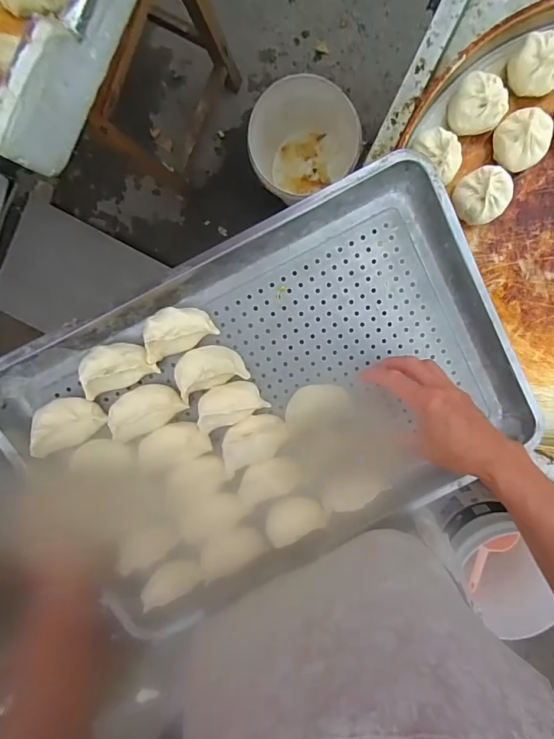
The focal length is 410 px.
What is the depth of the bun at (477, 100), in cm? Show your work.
Edge pixels: (477, 70), (477, 135)
Real size ≈ 8.1 cm
Size in the image = 135 − 70 = 65 px
Depth = focal length × real size / size in the image = 410 × 8.1 / 65 = 51.1 cm
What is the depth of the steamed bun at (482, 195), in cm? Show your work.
Edge pixels: (451, 195), (513, 195)
Real size ≈ 7.9 cm
Size in the image = 513 − 451 = 62 px
Depth = focal length × real size / size in the image = 410 × 7.9 / 62 = 52.2 cm
